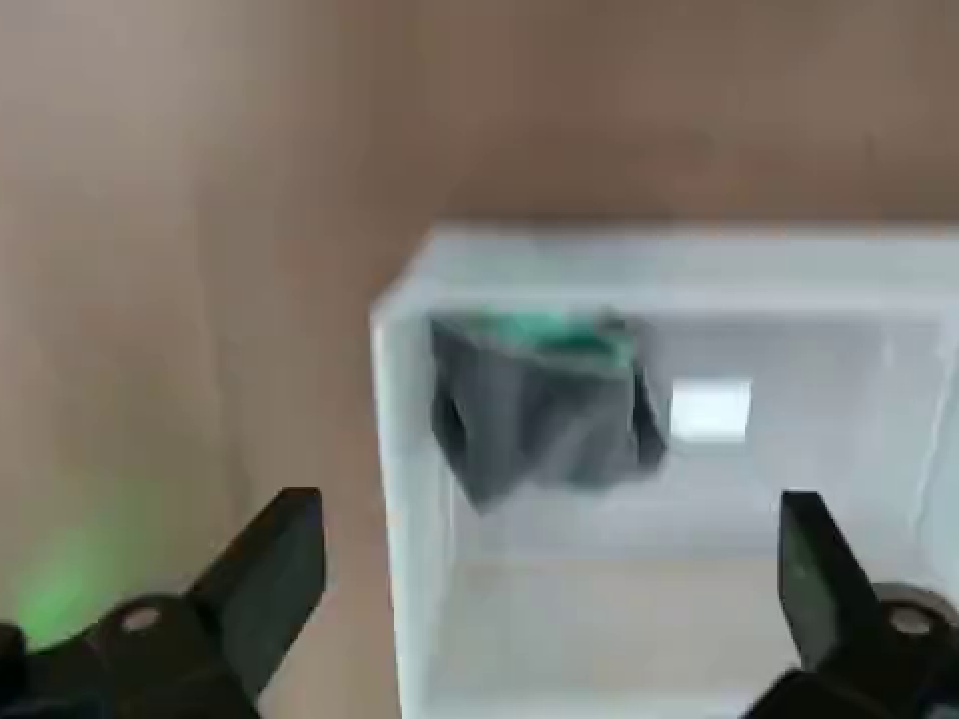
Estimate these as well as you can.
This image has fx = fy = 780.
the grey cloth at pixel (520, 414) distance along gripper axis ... 23cm
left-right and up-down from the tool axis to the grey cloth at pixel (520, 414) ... left: 3cm and down: 6cm
